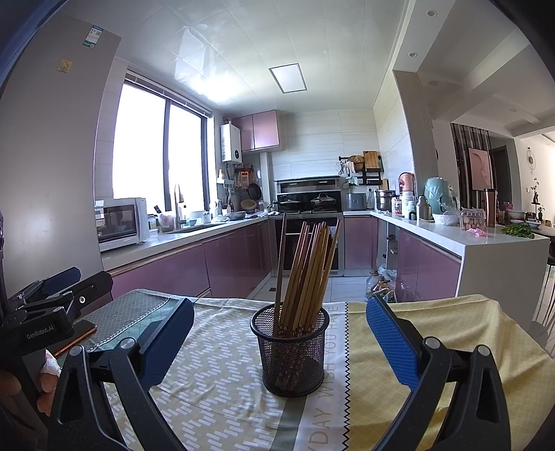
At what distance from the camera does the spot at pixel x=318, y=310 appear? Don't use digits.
twenty-five centimetres

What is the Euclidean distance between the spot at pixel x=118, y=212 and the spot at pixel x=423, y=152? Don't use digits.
two hundred twenty-seven centimetres

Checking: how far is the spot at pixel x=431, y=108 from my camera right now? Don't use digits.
two hundred eleven centimetres

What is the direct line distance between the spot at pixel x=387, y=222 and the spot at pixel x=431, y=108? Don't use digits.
two hundred thirty-three centimetres

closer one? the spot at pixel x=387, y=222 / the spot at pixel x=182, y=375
the spot at pixel x=182, y=375

